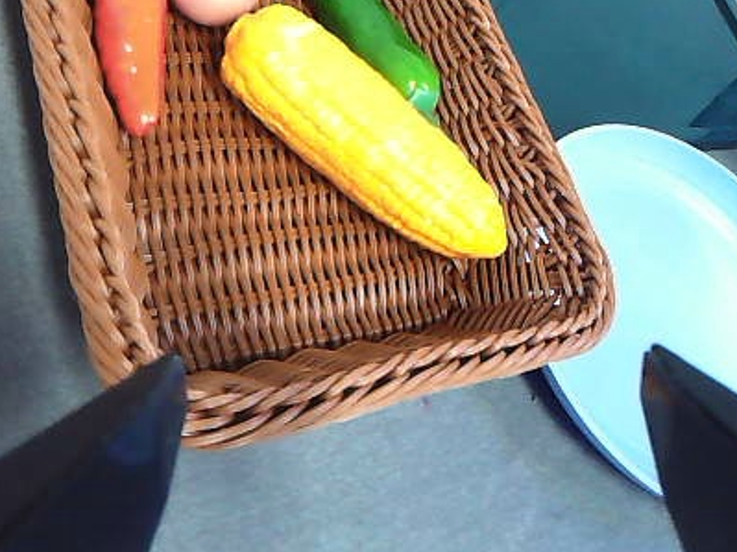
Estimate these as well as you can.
**Question:** Which side edge of the image, left or right, would the basket at (215, 253) reach if pushed sideways along the longest route out? Answer in JSON.
**Answer:** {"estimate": "right"}

**Question:** To line up the gripper with the corn, which way, left or right, should the gripper be moved in the camera's view? Answer in JSON.
**Answer:** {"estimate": "left"}

**Question:** From the camera's view, to sweep the corn away from the gripper, do you sweep to the right? Answer in JSON.
**Answer:** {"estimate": "no"}

